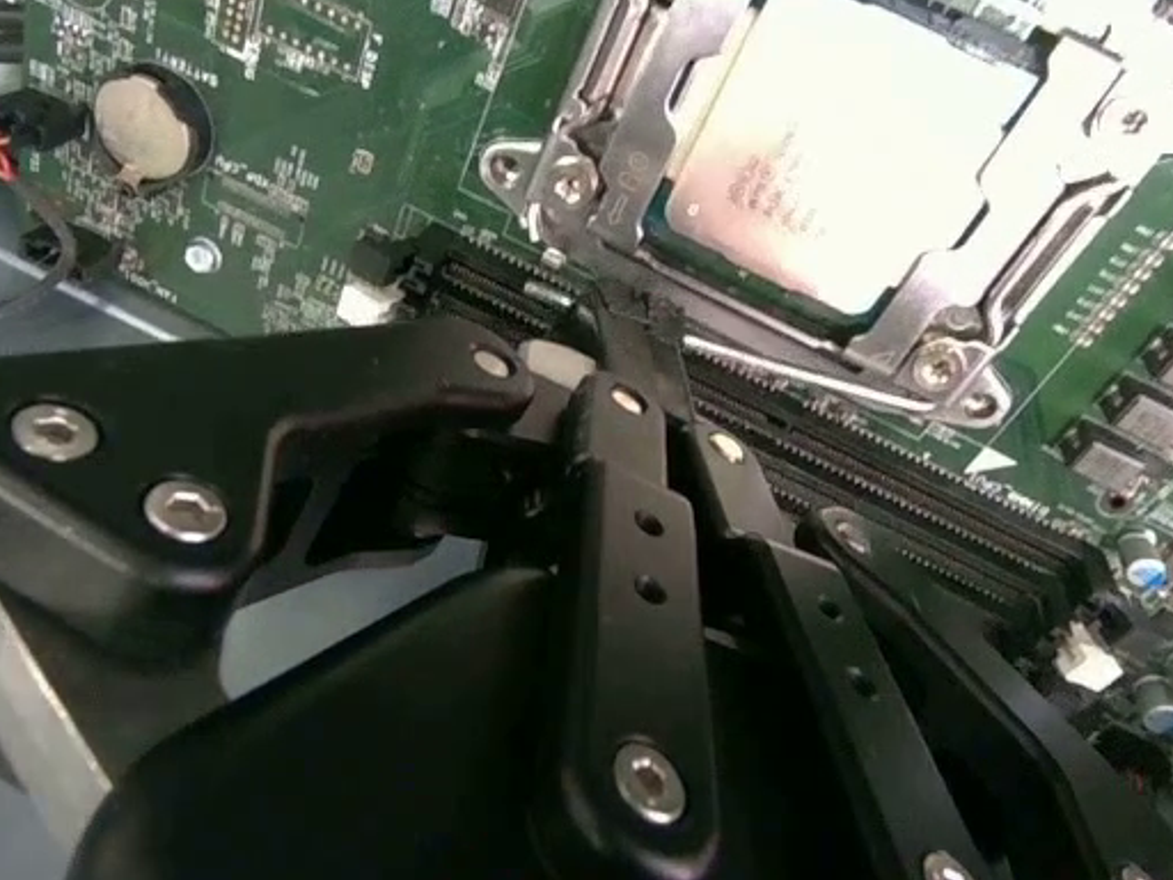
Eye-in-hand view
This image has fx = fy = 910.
Operator: How far back from the lens is the coin battery at 143,127?
a) 469 mm b) 237 mm c) 333 mm d) 168 mm
Robot: d) 168 mm
Operator: Edge to edge, how wide is the cpu at 857,118?
a) 75 mm b) 44 mm c) 26 mm
Robot: b) 44 mm
Operator: How much is the distance from the cover at 649,115 to the cpu at 857,118?
a) 14 mm b) 31 mm c) 21 mm d) 48 mm
Robot: b) 31 mm
